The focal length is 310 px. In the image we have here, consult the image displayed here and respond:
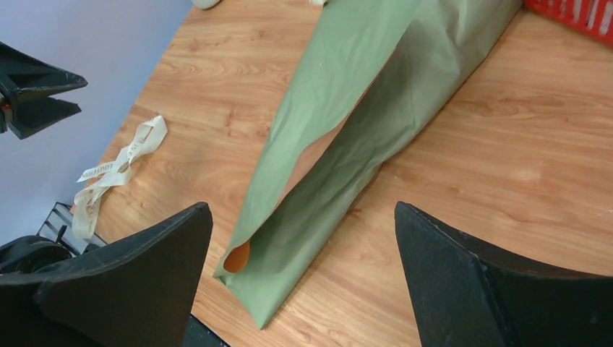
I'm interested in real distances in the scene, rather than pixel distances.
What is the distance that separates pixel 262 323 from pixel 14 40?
66.6 centimetres

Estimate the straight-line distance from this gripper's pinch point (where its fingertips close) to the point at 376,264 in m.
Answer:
0.212

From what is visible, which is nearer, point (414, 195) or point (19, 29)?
point (414, 195)

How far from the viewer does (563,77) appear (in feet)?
1.029

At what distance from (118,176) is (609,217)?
0.702m

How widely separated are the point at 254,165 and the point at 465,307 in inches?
15.67

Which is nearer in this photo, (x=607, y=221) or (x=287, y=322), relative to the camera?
(x=607, y=221)

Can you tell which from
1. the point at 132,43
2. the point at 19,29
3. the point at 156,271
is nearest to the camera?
the point at 156,271

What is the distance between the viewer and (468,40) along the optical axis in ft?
1.083

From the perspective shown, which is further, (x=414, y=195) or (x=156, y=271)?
(x=414, y=195)

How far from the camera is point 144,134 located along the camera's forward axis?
0.624 meters

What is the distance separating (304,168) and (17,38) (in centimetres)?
65.7

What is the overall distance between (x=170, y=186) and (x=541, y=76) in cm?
53.6

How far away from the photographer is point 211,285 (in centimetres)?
41.3

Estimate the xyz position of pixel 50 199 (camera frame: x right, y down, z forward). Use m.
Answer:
(-0.551, 0.061, 0.670)

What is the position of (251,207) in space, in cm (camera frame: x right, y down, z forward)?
(-6.1, 4.3, 36.9)

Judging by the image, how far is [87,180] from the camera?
2.214 ft

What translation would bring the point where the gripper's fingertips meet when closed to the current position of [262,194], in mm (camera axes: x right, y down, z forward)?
(-43, 8, 214)

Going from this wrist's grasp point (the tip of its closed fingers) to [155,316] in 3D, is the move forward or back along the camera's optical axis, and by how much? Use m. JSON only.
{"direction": "back", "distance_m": 0.055}

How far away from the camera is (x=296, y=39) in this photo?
1.733 feet

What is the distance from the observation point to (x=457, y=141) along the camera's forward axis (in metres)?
0.337

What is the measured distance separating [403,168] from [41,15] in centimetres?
71.3

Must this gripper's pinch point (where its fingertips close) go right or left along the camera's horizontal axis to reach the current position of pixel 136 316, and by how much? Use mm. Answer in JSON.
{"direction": "left", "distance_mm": 40}

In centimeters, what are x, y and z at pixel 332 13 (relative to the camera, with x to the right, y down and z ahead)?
(3.6, -19.6, 38.2)

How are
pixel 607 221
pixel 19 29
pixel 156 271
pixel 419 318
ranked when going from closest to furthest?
1. pixel 156 271
2. pixel 419 318
3. pixel 607 221
4. pixel 19 29

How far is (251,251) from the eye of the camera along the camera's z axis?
1.244 feet

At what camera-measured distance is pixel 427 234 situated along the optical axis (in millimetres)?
108
